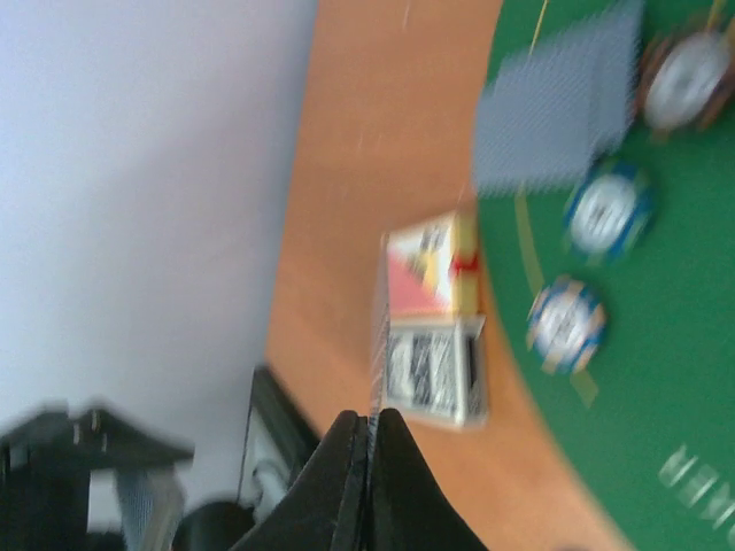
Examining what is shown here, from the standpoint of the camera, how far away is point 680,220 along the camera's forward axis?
19.1cm

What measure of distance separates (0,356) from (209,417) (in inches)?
11.11

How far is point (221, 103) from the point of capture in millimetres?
583

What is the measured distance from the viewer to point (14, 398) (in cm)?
56.0

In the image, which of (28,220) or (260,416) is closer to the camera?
(28,220)

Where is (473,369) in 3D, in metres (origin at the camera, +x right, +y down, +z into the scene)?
(0.066, 0.059, 0.280)

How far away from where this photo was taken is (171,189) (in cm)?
58.4

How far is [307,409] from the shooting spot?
1.683ft

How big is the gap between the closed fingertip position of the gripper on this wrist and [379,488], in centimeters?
2.9

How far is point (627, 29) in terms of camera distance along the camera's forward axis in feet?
0.671

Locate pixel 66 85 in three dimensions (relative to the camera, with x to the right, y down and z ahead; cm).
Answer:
(-34.0, -21.3, 50.1)

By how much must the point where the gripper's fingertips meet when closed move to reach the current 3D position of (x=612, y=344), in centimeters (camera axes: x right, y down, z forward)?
(11.6, 0.0, 11.8)

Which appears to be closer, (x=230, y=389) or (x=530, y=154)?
(x=530, y=154)

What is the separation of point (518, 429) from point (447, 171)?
0.597 feet

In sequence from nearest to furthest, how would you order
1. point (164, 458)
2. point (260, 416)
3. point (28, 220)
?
point (164, 458), point (28, 220), point (260, 416)

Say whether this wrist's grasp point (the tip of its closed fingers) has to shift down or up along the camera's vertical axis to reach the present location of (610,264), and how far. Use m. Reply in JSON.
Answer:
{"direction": "up", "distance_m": 0.039}

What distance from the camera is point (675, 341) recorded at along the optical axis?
0.190 m

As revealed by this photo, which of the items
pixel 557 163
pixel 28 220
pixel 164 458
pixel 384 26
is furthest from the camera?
pixel 28 220

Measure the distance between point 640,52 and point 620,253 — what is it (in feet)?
0.304

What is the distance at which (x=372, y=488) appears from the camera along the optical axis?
2.75 inches

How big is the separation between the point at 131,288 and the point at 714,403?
0.615m

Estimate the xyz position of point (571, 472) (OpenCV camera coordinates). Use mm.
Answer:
(105, 102, 230)

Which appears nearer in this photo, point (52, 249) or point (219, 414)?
point (52, 249)

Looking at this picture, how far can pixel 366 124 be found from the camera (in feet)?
1.429

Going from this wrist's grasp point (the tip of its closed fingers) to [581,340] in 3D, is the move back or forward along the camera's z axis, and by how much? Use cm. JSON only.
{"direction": "forward", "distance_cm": 12.1}

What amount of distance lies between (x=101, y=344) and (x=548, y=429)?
57.3cm

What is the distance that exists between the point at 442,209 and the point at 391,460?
279 mm
